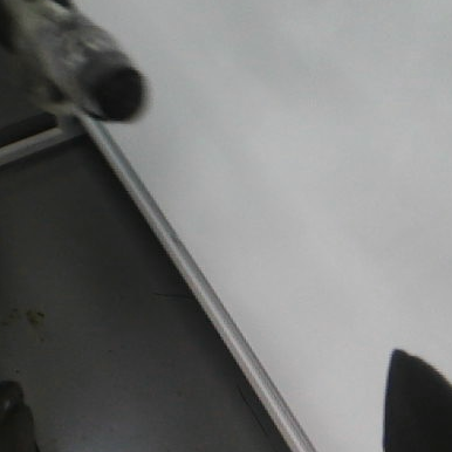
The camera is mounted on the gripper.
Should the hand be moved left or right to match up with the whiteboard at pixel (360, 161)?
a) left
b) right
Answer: b)
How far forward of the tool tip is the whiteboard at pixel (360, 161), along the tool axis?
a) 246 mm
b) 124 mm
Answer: a)
